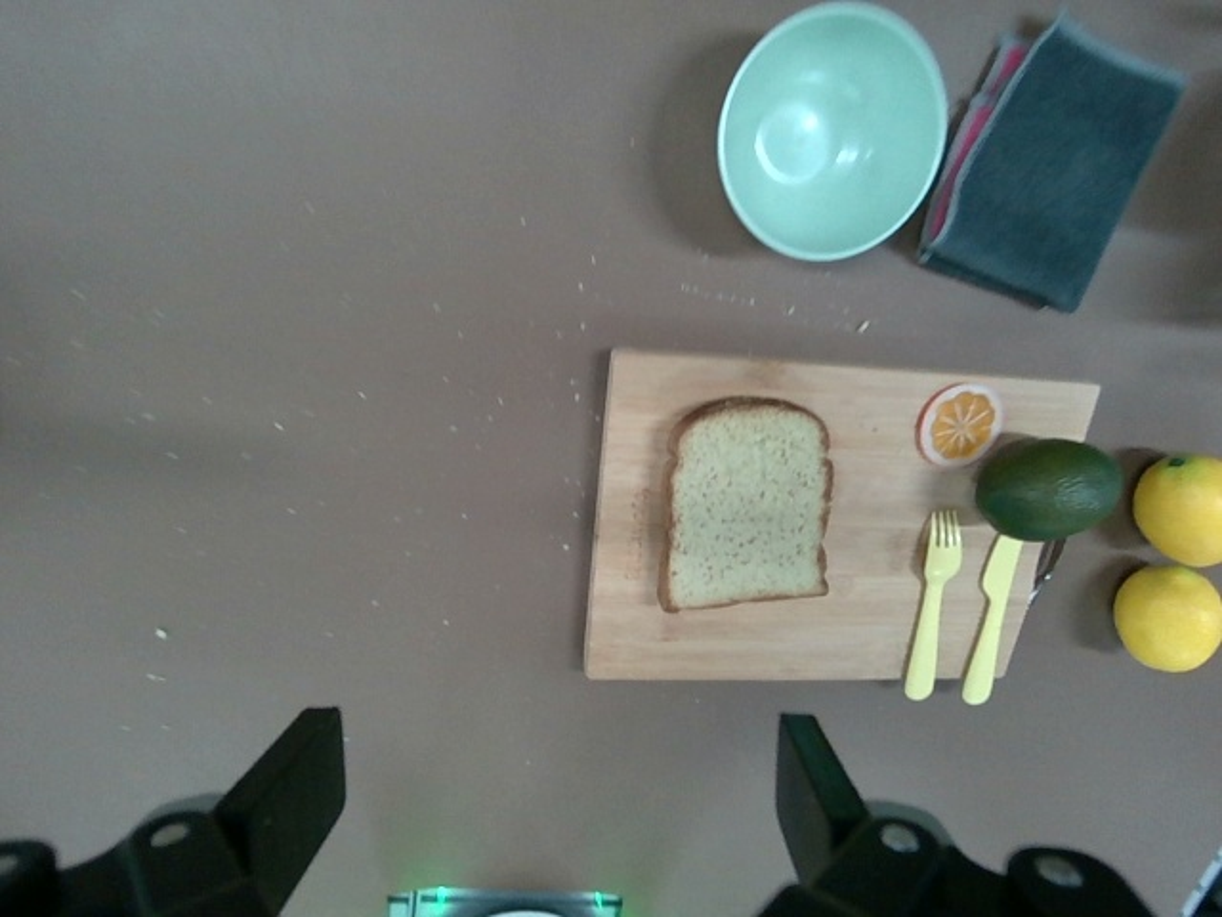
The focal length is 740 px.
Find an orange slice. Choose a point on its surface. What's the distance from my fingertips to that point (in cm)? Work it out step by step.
Where the fingertips would meet: pixel (567, 730), depth ≈ 16.4 cm
Orange slice: pixel (961, 419), depth ≈ 48.1 cm
Ahead = object depth - fingertip depth = 48.1 - 16.4 = 31.7 cm
Right of the fingertips ≈ 23.7 cm
Down from the fingertips ≈ -8.7 cm
Distance = sqrt(ahead^2 + right^2 + down^2) = sqrt(31.7^2 + 23.7^2 + (-8.7)^2) = 40.5 cm
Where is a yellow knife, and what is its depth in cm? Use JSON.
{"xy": [1003, 558], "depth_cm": 52.7}
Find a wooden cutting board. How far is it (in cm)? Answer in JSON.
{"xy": [850, 631], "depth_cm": 54.0}
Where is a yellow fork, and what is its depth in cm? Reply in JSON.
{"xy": [944, 553], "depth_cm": 51.0}
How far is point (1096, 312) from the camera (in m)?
0.483
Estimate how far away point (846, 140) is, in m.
0.414
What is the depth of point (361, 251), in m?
0.421
